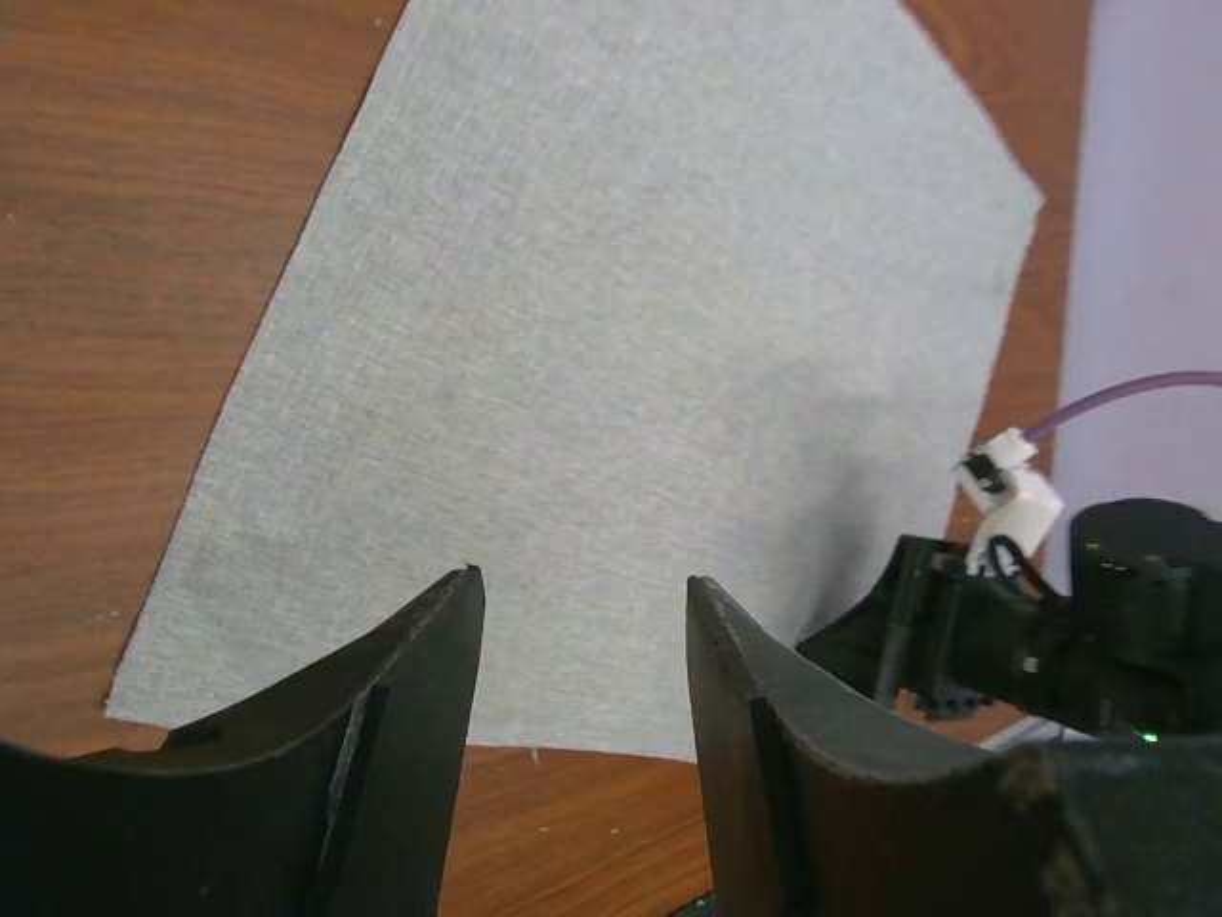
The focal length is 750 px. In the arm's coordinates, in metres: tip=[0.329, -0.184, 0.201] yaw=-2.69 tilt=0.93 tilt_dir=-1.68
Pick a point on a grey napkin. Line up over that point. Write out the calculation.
Grey napkin: at (638, 306)
Spot straight below the gripper: (327, 489)
Error right in the picture ≈ 0.155 m
Error up in the picture ≈ 0.084 m
Picture right, in the arm's axes = (cos(yaw), sin(yaw)) = (cos(-2.69), sin(-2.69)) = (-0.900, -0.436)
Picture up, in the arm's axes = (-sin(yaw), cos(yaw)) = (0.436, -0.900)
Move = error right × picture right + error up × picture up = 0.155 × (-0.900, -0.436) + 0.084 × (0.436, -0.900) = (-0.103, -0.143) m
Target = tip + move = (0.329, -0.184) + (-0.103, -0.143) = (0.226, -0.327) m
Distance to move = √((-0.103)² + (-0.143)²) = 0.176 m
Already lined up (within 0.02 m)? 0.176 ≥ 0.02, so no
